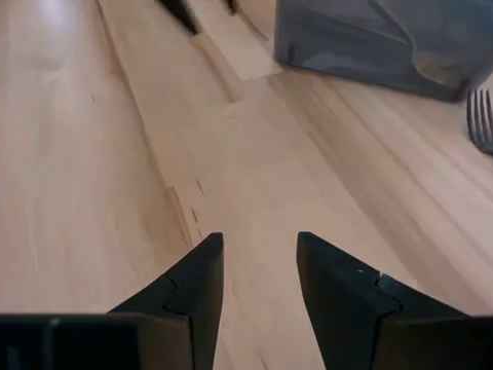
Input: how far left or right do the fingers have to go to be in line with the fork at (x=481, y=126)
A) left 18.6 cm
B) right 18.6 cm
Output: B)
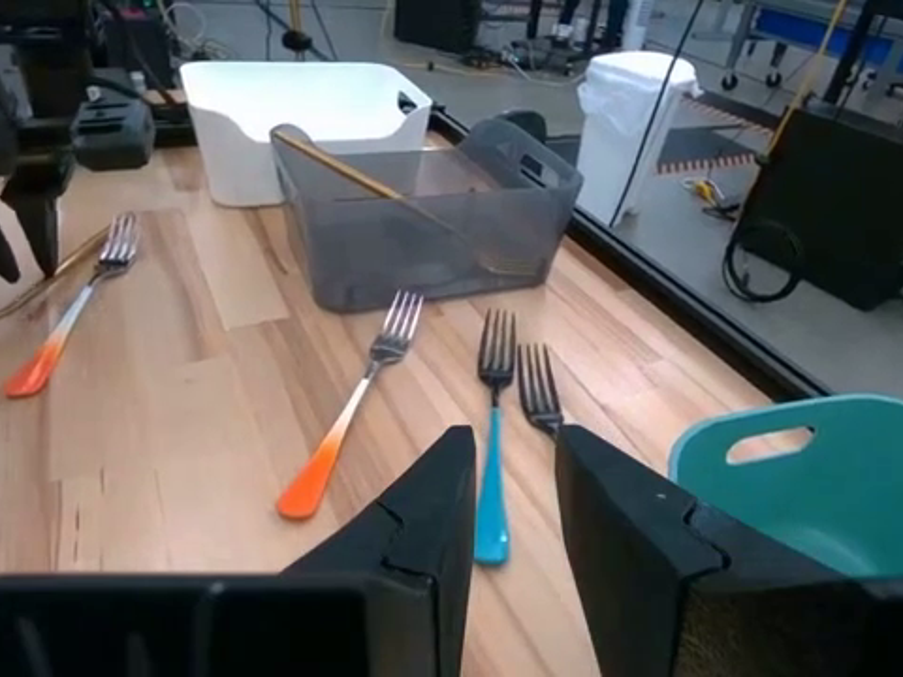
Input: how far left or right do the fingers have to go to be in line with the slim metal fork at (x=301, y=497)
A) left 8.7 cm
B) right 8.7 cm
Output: A)
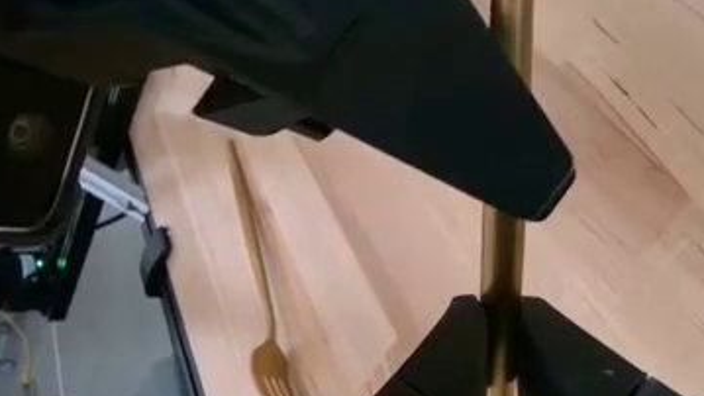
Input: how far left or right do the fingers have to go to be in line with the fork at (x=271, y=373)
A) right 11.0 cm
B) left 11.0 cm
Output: B)
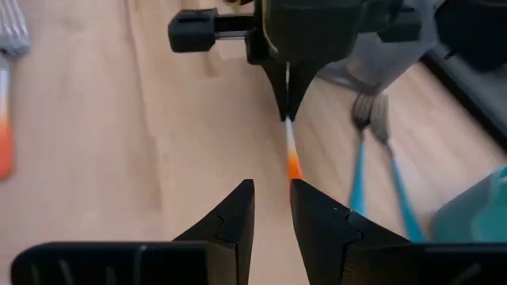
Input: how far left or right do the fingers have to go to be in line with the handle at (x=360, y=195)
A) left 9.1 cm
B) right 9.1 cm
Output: B)
